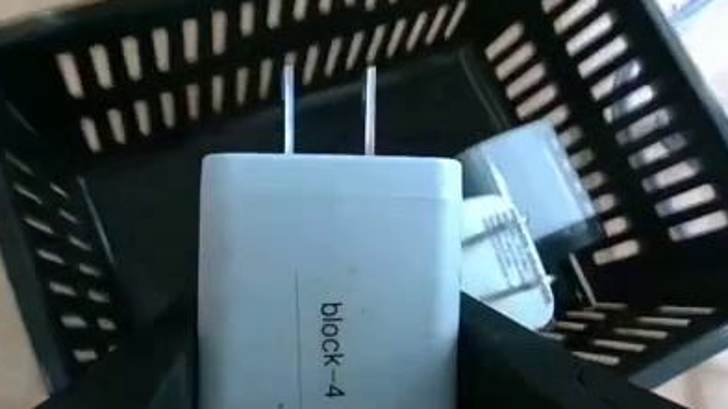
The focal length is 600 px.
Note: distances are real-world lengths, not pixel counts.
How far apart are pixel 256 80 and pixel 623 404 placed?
0.381ft

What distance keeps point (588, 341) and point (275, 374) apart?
0.093 metres

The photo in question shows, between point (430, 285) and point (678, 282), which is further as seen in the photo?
point (678, 282)

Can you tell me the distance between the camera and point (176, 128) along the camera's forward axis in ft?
0.509

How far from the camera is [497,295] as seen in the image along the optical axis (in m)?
0.136

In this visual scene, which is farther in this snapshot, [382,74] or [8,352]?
[382,74]

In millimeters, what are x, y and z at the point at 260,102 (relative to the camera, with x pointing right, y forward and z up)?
(-29, 166, 28)

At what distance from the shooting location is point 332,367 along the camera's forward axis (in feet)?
0.294

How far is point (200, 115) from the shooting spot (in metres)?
0.157

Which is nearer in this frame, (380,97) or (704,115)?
(704,115)

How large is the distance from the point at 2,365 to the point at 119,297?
3.3 centimetres

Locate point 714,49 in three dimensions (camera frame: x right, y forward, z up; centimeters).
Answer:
(12.0, 23.1, 5.4)

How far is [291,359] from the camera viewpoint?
8.9 cm

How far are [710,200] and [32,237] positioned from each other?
0.151 meters

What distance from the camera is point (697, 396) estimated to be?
0.190 metres

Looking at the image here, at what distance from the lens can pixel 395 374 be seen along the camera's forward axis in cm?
9.0

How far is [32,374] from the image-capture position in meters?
0.137
